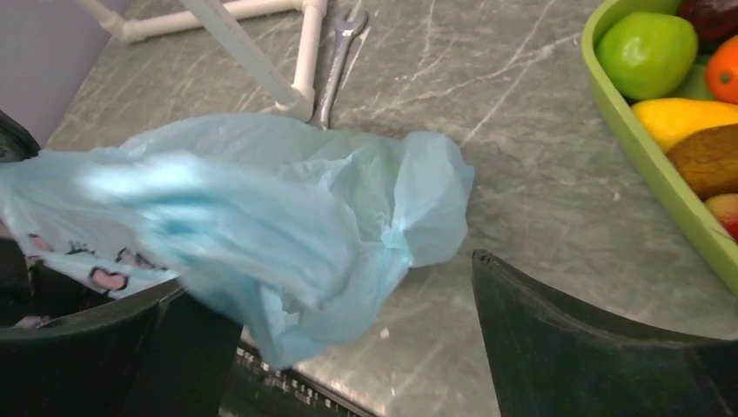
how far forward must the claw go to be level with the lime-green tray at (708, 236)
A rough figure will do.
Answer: 8 cm more.
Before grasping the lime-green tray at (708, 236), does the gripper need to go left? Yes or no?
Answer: No
